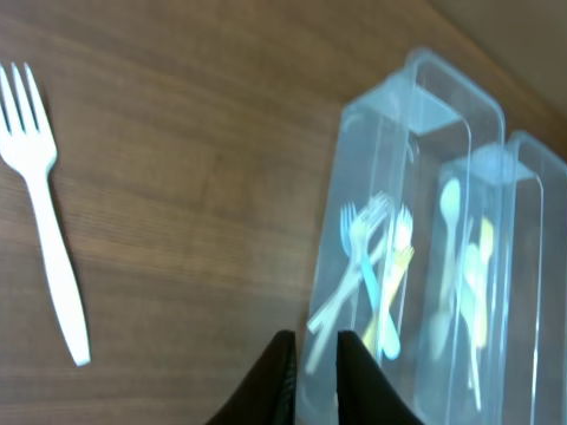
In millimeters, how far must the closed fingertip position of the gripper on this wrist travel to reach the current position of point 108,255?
208

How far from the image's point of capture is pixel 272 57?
34.3 cm

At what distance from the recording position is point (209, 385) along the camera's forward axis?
11.22 inches

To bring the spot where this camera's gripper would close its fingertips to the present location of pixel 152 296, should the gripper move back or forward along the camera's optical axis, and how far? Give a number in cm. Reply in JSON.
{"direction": "forward", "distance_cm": 17.8}

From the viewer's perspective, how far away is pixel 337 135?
37.0cm

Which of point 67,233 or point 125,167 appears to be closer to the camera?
point 67,233

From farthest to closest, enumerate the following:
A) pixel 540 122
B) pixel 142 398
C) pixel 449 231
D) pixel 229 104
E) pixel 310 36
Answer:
pixel 540 122, pixel 449 231, pixel 310 36, pixel 229 104, pixel 142 398

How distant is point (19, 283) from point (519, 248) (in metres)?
0.537

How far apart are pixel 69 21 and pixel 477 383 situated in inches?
20.56

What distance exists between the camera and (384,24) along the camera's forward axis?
1.383ft

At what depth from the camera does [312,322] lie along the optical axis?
0.333 metres

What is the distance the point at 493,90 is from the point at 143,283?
1.713ft

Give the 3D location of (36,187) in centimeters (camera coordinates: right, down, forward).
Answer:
(-15.0, -1.5, 24.7)

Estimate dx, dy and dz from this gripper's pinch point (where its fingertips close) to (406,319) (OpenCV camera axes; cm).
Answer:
(12.1, 7.8, 29.4)

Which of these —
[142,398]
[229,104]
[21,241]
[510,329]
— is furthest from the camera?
[510,329]

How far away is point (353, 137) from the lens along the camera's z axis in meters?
0.376

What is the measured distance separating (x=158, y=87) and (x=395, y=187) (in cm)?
18.8

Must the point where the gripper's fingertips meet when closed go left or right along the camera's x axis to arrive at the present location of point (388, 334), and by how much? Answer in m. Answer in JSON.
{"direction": "right", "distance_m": 0.096}

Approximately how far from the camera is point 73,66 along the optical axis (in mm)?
265

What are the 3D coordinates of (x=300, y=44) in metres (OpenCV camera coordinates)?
(0.017, -0.158, 0.359)

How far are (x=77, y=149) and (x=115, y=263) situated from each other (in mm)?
78

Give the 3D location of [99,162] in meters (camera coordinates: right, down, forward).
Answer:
(-0.121, -0.033, 0.266)

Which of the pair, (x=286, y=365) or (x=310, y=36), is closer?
(x=286, y=365)

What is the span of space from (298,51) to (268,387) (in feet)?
1.129

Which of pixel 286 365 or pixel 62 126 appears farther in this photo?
pixel 62 126

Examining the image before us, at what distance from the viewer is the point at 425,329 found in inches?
15.79

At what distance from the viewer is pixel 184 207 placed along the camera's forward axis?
29.1cm
